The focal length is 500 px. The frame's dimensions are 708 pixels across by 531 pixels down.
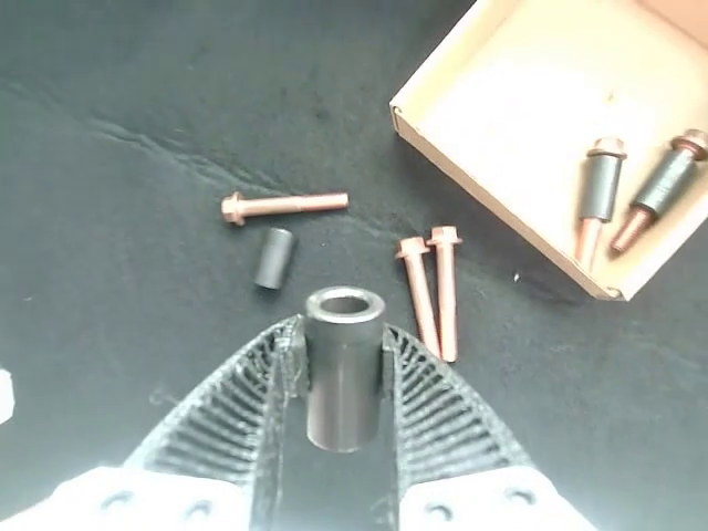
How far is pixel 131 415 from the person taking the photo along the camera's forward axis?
12.49 inches

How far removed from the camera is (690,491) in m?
0.265

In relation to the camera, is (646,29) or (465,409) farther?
(646,29)

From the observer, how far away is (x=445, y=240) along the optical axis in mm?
283

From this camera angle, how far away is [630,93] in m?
0.289

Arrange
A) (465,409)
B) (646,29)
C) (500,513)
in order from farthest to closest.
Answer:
(646,29) > (465,409) > (500,513)

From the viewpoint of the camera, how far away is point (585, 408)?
27.9 centimetres

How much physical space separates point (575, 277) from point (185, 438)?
24.0 centimetres

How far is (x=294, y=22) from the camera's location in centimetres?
32.6

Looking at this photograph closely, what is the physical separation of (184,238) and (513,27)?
24.1 cm

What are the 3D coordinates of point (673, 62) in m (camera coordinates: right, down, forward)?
(0.185, -0.112, 0.287)

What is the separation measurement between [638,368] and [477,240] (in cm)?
11.1

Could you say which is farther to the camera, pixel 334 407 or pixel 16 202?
pixel 16 202

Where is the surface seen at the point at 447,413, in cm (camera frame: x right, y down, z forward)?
(1.9, 3.0, 9.7)

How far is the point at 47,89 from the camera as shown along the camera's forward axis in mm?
346

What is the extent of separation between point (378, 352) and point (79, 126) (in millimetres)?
307

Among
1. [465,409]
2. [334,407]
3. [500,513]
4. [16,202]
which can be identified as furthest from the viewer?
[16,202]

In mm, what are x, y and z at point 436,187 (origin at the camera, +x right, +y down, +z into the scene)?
(53, -43, 305)

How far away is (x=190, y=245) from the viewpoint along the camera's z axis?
32.1 centimetres

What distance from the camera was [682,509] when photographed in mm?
265

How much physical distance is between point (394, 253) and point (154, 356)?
0.165 m

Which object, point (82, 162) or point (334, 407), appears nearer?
point (334, 407)

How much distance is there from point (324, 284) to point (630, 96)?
0.208m
